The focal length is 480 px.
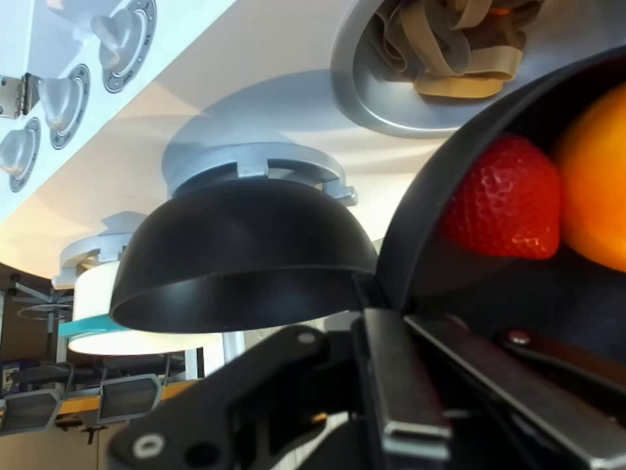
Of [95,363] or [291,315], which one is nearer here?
[291,315]

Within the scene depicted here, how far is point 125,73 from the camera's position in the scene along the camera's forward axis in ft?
0.86

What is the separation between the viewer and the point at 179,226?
0.817ft

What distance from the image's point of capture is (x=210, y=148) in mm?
291

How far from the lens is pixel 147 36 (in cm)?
25.4

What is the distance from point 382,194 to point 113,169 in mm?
203

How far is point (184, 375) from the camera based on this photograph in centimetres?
373.8

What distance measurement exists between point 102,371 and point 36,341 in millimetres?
1437

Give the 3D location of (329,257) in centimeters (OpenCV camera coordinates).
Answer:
(0.8, 1.1, 24.1)

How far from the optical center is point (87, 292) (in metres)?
0.38

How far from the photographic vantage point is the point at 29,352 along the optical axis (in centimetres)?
486.6

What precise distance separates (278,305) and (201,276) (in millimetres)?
133

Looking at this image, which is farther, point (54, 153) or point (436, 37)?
point (54, 153)

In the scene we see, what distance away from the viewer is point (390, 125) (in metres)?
0.29

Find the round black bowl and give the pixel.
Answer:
(496, 294)

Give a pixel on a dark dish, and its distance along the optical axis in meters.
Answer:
[235, 229], 0.239 meters

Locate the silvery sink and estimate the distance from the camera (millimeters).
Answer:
[382,108], 286 millimeters

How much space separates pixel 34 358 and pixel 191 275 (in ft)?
18.57

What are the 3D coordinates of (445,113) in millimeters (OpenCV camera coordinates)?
(85, -79, 316)

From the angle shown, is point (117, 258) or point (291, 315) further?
point (117, 258)
